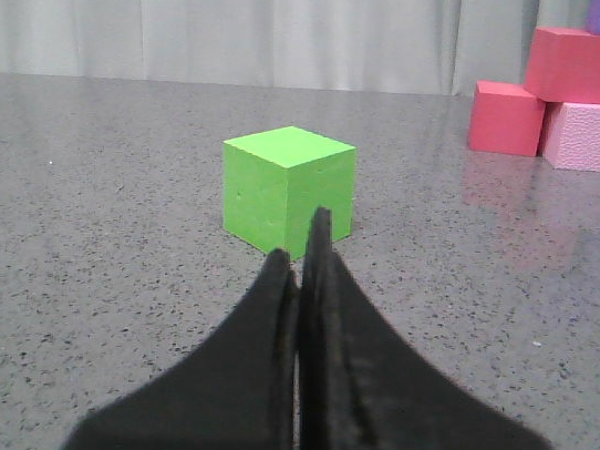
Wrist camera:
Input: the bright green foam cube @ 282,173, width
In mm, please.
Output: Something like 82 millimeters.
